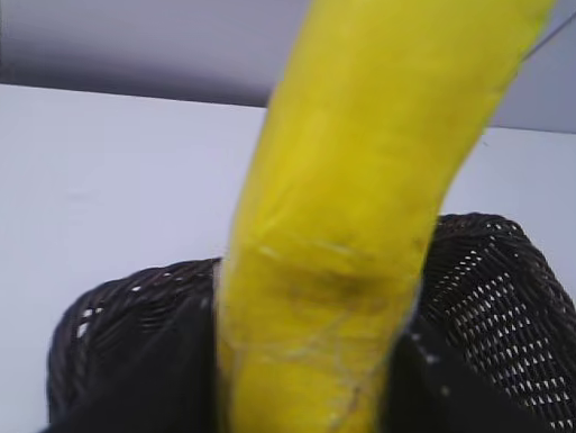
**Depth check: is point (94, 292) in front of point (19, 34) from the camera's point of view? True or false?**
true

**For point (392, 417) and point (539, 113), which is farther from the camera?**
point (539, 113)

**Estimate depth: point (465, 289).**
approximately 13.1 inches

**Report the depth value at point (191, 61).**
approximately 16.3 inches

